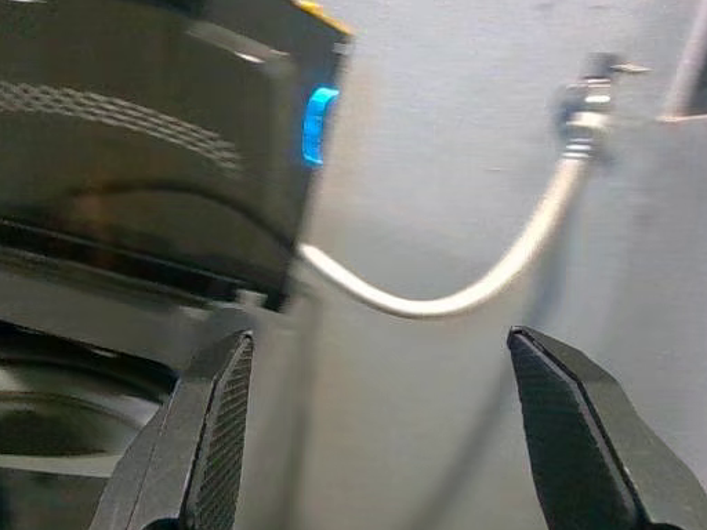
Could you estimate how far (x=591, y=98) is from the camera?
59.7cm

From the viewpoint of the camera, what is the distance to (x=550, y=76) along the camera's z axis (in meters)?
0.606

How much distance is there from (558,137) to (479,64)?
0.115 m

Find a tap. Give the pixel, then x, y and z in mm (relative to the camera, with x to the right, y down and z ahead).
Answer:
(593, 104), at (248, -167, 598)

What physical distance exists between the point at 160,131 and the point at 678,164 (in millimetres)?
510

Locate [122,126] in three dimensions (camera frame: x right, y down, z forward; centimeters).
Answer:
(-21.6, -12.9, 51.3)

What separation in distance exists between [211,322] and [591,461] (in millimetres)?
445

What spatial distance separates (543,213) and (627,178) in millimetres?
90

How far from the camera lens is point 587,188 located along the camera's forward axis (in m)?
0.601

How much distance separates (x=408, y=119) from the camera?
24.63 inches

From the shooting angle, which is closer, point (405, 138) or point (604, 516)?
point (604, 516)

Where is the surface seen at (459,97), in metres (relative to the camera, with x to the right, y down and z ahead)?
(0.114, -0.182, 0.617)

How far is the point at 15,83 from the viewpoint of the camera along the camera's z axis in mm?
518

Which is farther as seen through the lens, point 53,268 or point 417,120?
point 417,120

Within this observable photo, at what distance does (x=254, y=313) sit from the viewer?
503 millimetres

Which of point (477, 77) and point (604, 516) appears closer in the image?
point (604, 516)

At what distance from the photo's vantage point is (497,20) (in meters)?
0.608

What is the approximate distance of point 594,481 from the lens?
0.079 metres
